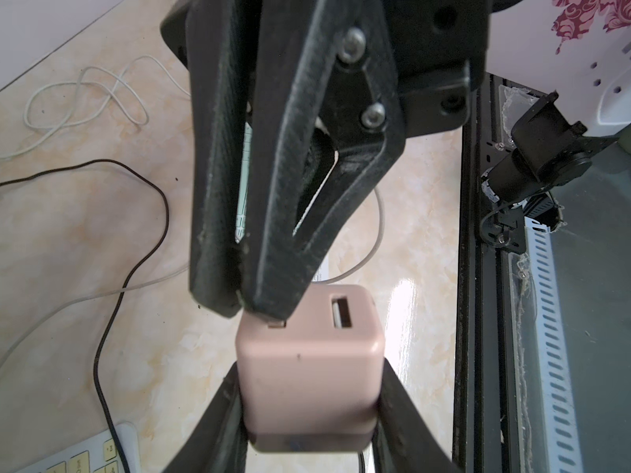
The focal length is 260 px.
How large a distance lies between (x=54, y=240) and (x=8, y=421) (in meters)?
0.17

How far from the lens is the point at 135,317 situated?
27.8 cm

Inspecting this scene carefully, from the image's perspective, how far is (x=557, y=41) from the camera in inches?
20.34

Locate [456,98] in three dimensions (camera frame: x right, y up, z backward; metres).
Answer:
(0.044, 0.040, -0.083)

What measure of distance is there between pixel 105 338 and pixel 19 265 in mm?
133

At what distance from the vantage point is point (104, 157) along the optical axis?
0.35 metres

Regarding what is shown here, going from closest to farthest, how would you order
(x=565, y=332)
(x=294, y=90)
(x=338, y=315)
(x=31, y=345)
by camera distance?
(x=294, y=90) < (x=338, y=315) < (x=31, y=345) < (x=565, y=332)

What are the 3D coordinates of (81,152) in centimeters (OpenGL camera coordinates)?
(-32.2, 10.8, -34.6)

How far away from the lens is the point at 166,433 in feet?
0.80

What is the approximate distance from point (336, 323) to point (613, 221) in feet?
2.04

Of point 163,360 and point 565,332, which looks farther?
point 565,332

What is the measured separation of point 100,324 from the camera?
0.884 ft

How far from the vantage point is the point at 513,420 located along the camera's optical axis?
0.985ft

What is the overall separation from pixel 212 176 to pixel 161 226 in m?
0.32

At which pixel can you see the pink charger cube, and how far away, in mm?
[294,351], 65 mm

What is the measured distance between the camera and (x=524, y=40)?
532 millimetres

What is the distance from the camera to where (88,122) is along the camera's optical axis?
0.37 meters

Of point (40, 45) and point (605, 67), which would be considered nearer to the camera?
point (605, 67)

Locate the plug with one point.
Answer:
(276, 324)
